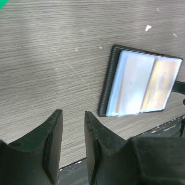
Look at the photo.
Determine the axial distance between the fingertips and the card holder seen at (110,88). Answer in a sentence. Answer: Measured along the approach axis, the fingertips are short of the card holder seen at (110,88) by 7.5 cm.
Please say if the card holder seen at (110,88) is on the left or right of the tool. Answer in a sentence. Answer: In this image, the card holder seen at (110,88) sits on the gripper's right.
